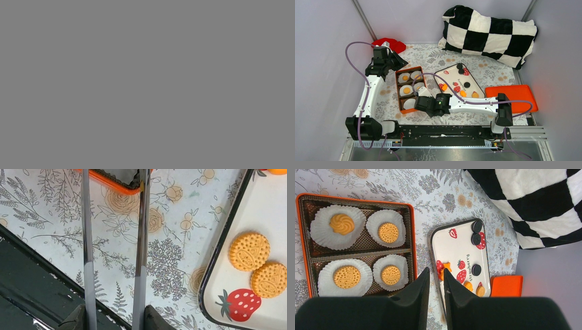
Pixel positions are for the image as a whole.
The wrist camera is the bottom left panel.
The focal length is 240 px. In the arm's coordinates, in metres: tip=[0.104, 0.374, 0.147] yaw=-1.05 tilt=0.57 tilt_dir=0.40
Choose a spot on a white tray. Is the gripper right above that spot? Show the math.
White tray: at (281, 310)
Spot straight below the gripper: (108, 260)
Error right in the image: about 0.240 m
Error up in the image: about -0.078 m
Image right, in the arm's axes = (cos(yaw), sin(yaw)) = (cos(-1.05), sin(-1.05)) = (0.498, -0.867)
Image up, in the arm's axes = (-sin(yaw), cos(yaw)) = (0.867, 0.498)
Move = error right * image right + error up * image up = 0.240 * (0.498, -0.867) + (-0.078) * (0.867, 0.498) = (0.052, -0.247) m
New position = tip + move = (0.104, 0.374) + (0.052, -0.247) = (0.156, 0.127) m
Length of the move = sqrt(0.052^2 + (-0.247)^2) = 0.252 m
Lined up (within 0.02 m)? 0.252 >= 0.02, so no
